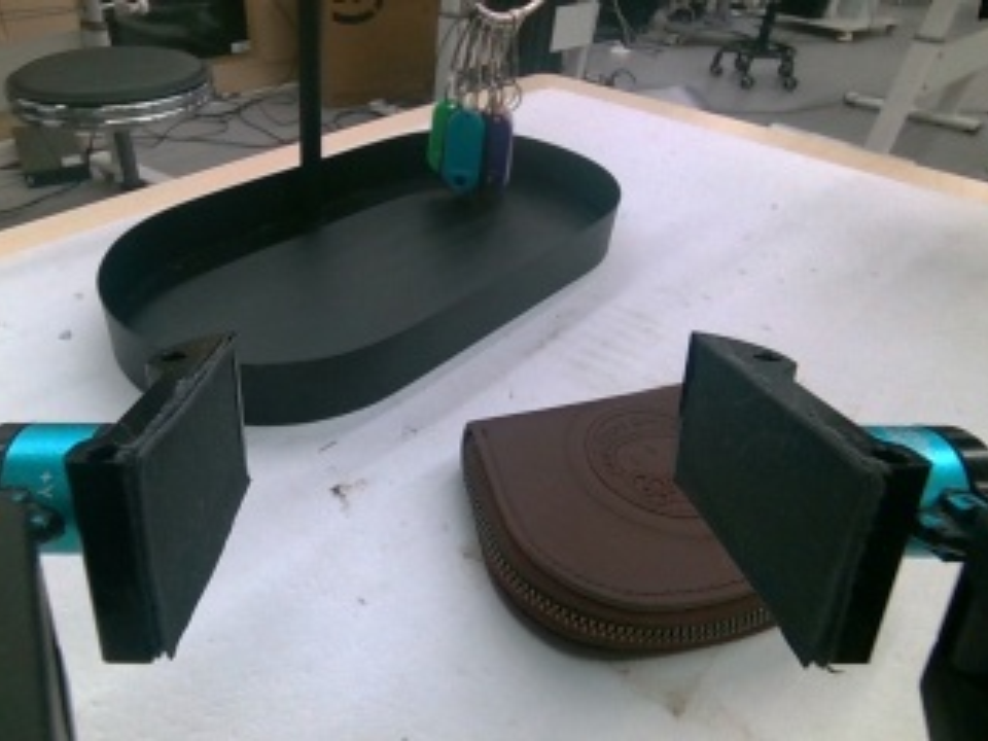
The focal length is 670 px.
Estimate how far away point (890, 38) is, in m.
3.773
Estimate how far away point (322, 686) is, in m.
0.178
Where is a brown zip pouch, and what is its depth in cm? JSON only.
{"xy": [606, 563], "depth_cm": 18.0}
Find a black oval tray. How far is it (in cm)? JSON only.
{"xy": [359, 270], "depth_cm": 35.2}
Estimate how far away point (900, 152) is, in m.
2.352
